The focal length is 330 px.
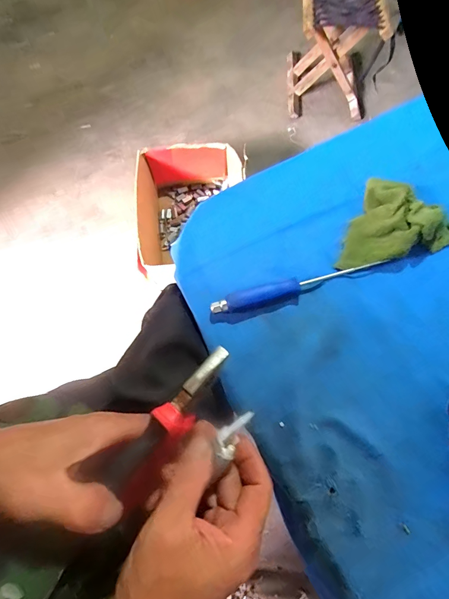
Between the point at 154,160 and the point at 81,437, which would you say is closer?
the point at 81,437

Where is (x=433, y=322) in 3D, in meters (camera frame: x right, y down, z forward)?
(0.217, 0.024, 0.330)

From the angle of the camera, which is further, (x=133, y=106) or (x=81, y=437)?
(x=133, y=106)

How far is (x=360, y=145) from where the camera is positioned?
1.334ft

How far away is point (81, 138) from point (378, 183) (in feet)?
4.16

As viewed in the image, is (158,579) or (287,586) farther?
(287,586)

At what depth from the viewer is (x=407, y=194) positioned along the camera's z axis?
346mm

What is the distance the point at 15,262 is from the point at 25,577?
3.648 feet

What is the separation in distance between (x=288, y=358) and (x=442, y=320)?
0.17 meters

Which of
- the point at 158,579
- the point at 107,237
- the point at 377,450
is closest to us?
the point at 158,579

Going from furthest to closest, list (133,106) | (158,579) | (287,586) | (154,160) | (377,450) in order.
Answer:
1. (133,106)
2. (154,160)
3. (287,586)
4. (377,450)
5. (158,579)

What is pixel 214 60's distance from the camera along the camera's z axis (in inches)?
54.90

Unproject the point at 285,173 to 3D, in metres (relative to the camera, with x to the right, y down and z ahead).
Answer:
(0.074, -0.149, 0.395)

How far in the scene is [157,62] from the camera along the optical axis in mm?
1339

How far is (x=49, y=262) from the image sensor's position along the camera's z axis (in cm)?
117.8

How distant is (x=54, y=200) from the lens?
1.19m

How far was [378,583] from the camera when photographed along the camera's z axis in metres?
0.26

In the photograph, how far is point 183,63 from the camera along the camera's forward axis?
1.37 meters

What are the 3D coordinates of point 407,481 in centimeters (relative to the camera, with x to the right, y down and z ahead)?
(16.2, 16.0, 27.9)

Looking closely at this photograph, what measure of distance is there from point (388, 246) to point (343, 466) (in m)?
0.22

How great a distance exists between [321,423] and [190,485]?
0.13m

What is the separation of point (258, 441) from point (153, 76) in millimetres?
1458

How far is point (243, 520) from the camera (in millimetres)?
222
